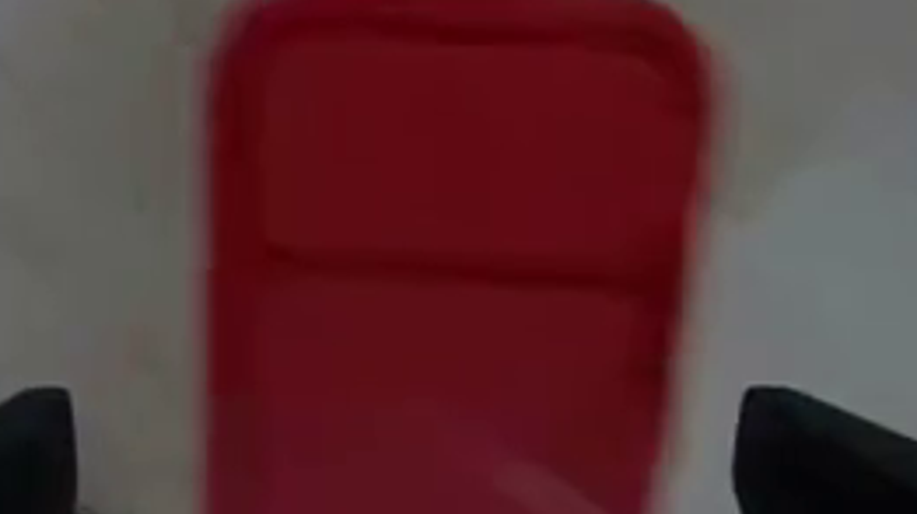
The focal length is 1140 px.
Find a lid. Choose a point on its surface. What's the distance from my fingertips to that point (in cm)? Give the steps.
Where the fingertips would meet: at (407, 422), depth: about 10.9 cm
Lid: at (456, 120), depth: about 10.2 cm
Forward = object depth - fingertip depth = 10.2 - 10.9 = -0.7 cm
Right of the fingertips: about 0.4 cm
Down from the fingertips: about -2.8 cm
Total distance = sqrt(forward^2 + right^2 + down^2) = sqrt((-0.7)^2 + 0.4^2 + (-2.8)^2) = 2.9 cm
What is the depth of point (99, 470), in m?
0.20
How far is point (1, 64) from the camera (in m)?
0.18
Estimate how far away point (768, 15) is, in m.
0.18
